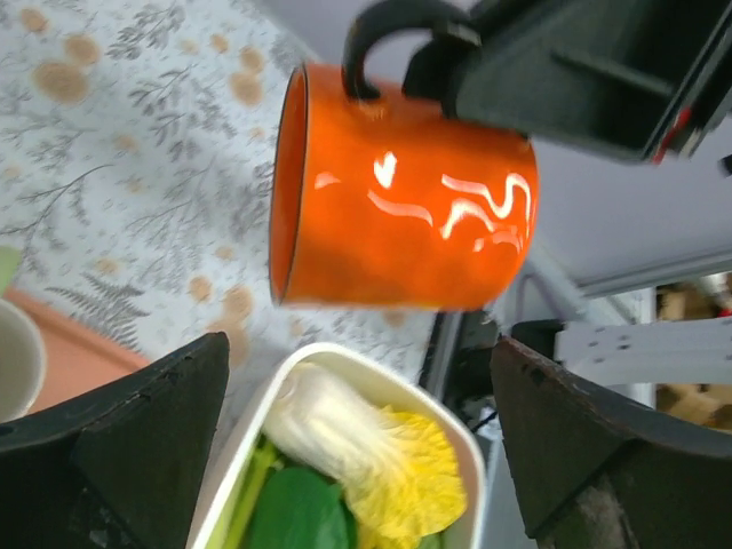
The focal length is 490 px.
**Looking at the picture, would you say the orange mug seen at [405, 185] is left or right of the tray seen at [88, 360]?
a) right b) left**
a

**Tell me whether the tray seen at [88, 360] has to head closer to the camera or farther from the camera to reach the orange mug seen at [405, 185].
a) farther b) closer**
b

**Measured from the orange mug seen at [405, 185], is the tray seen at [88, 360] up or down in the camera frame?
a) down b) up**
a

